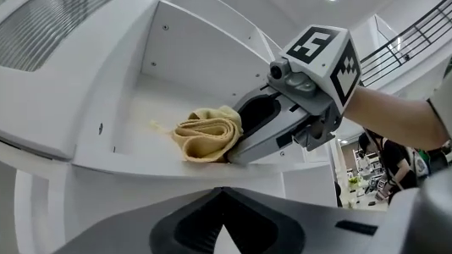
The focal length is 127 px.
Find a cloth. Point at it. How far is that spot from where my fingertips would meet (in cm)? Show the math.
Where the fingertips would meet: pixel (228, 180), depth ≈ 11.0 cm
Cloth: pixel (207, 134), depth ≈ 13.1 cm
Forward = object depth − fingertip depth = 13.1 − 11.0 = 2.1 cm
Right of the fingertips ≈ -2.0 cm
Down from the fingertips ≈ -4.1 cm
Distance = √(forward² + right² + down²) = √(2.1² + (-2.0)² + (-4.1)²) = 5.0 cm
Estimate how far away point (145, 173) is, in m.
0.095
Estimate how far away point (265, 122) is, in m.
0.135
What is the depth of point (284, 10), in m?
2.667
